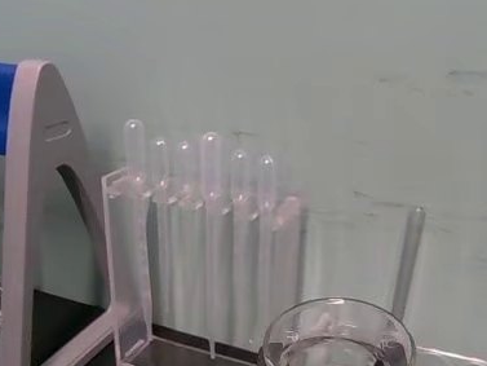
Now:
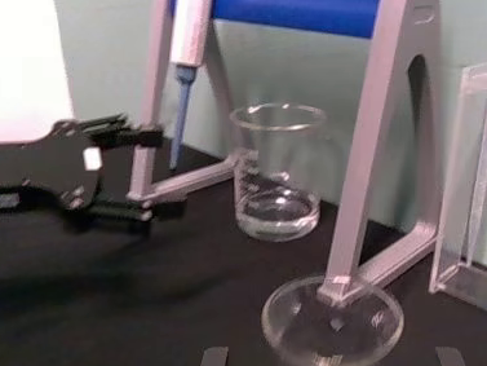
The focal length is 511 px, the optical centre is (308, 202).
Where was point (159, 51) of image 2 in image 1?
out of view
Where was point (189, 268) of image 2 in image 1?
out of view
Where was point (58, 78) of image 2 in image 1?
out of view
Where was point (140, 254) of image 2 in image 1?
out of view
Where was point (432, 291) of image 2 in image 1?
out of view
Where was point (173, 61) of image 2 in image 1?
out of view
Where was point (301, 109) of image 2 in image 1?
out of view
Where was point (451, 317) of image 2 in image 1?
out of view
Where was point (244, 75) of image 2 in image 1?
out of view
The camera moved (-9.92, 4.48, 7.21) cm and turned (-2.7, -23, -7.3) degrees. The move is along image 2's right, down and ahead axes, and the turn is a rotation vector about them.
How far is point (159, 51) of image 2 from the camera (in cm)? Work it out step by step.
Match in image 1: out of view, so can't triangulate
Depth by eye ≈ 51.1 cm
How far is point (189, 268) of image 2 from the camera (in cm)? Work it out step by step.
Match in image 1: out of view, so can't triangulate
Depth by eye ≈ 45.1 cm
